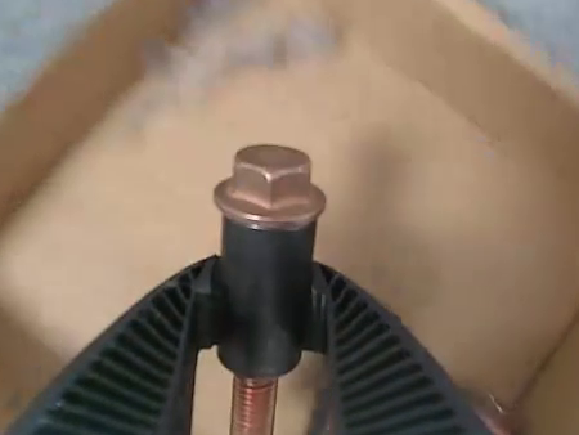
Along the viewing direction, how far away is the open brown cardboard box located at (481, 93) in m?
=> 0.184 m.
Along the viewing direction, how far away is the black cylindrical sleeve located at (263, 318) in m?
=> 0.120 m.
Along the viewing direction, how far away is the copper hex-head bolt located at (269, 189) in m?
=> 0.112 m.
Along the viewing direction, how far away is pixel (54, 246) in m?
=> 0.192 m.
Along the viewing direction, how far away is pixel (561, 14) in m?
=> 0.223 m.
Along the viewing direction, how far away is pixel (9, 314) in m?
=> 0.187 m.
